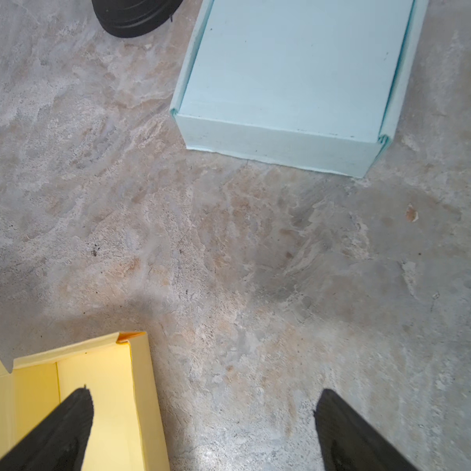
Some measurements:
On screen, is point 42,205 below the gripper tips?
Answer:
nope
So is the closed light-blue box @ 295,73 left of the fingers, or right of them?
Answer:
right
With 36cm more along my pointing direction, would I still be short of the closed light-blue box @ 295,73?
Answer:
nope
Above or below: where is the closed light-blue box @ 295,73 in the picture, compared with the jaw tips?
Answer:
above
